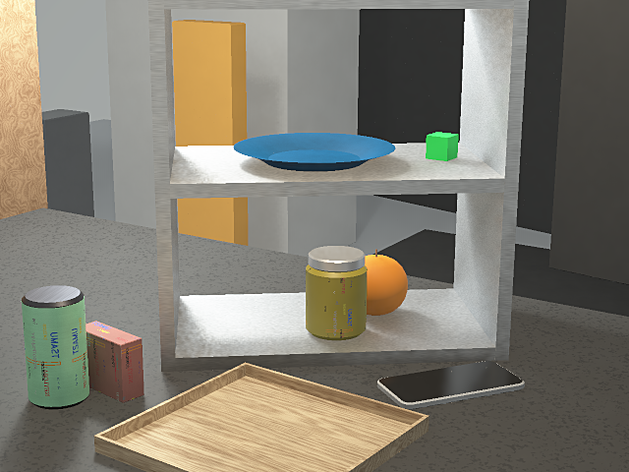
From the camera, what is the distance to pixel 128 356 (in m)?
1.167

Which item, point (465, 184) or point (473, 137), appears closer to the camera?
point (465, 184)

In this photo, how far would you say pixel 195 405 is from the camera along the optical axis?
116.3cm

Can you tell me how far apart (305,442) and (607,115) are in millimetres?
518

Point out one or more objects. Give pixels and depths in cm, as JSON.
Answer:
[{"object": "plate", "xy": [314, 150], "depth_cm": 137.4}, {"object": "phone", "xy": [449, 384], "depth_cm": 120.7}]

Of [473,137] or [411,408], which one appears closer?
[411,408]

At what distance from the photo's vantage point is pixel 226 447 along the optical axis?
3.499 feet

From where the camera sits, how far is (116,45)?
4.201 meters

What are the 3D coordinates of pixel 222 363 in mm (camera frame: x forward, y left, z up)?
(1266, 109, -150)

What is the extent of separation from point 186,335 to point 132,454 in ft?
1.018

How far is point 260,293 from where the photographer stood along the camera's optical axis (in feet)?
5.058

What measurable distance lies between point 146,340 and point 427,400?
15.30 inches

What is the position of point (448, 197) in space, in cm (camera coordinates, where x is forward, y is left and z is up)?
(490.4, -61.4, 17.8)

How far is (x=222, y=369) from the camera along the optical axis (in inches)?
49.93

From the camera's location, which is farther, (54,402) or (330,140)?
(330,140)

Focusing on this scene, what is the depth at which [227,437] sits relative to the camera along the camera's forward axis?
1090 millimetres

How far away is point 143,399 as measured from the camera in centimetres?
118.4

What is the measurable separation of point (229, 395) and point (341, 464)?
201mm
